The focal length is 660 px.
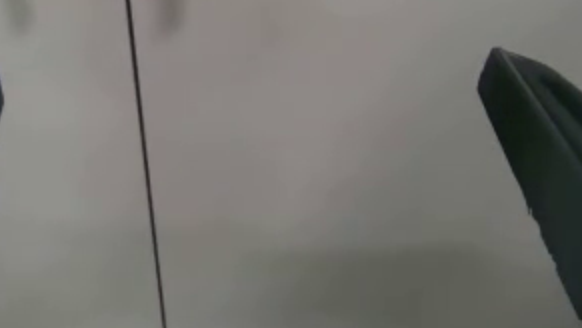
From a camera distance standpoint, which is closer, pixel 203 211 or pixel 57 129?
pixel 57 129

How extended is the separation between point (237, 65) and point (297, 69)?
0.103 feet

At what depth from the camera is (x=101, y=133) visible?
0.359 meters

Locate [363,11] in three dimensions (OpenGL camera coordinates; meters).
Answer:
(0.033, 0.073, -0.314)

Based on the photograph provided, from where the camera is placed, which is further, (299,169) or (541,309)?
(541,309)

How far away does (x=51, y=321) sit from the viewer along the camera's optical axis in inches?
20.77

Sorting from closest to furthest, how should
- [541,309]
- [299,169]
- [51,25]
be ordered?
[51,25] → [299,169] → [541,309]

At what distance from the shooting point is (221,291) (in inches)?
20.16

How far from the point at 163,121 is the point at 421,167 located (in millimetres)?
161

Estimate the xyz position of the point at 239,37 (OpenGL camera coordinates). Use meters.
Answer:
(-0.027, 0.063, -0.318)

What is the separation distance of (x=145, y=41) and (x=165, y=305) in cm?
27.5

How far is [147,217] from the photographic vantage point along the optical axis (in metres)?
0.427

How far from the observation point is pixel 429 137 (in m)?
0.391

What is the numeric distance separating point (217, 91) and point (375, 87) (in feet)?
0.276

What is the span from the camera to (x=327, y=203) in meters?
0.433

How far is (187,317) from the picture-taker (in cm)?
54.4

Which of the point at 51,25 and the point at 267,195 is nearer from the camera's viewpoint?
the point at 51,25

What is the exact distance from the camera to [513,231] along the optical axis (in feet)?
1.572

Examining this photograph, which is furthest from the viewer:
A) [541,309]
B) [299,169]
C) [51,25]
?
[541,309]

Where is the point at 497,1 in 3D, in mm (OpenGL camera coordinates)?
(96, 78, -319)

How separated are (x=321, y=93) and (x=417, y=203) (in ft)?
0.415

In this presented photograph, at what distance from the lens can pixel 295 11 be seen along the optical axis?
309 mm

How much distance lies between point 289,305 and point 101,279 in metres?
0.152
